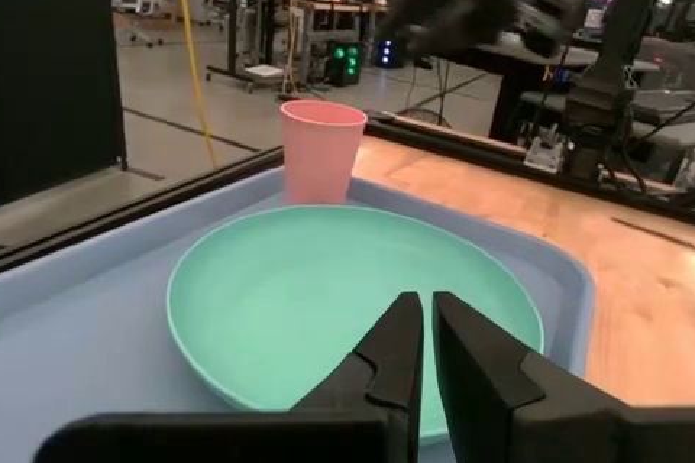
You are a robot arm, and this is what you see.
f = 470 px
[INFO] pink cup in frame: True.
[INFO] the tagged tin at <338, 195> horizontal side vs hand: Not visible.
